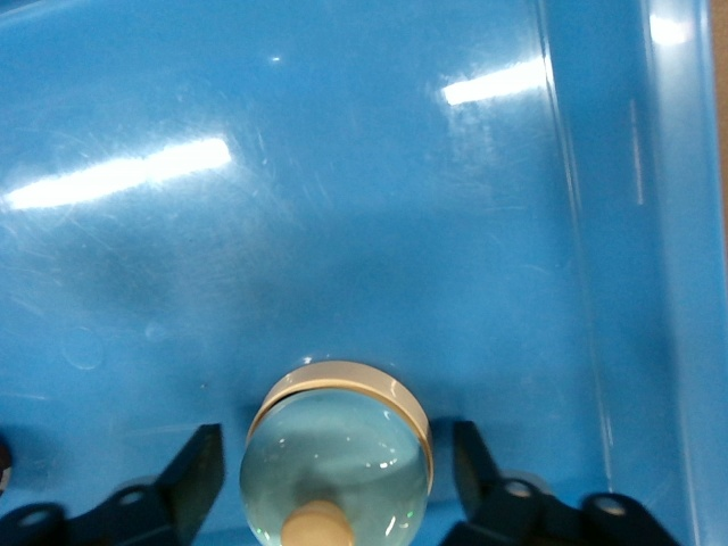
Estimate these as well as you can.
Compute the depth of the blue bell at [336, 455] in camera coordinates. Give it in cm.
12.5cm
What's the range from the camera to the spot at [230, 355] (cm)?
15.4cm
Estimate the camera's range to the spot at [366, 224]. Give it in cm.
13.9cm
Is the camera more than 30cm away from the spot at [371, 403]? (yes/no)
no
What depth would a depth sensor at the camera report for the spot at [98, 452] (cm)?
16.9cm
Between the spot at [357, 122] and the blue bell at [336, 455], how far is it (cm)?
9.8cm
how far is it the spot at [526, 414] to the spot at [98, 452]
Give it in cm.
16.1cm
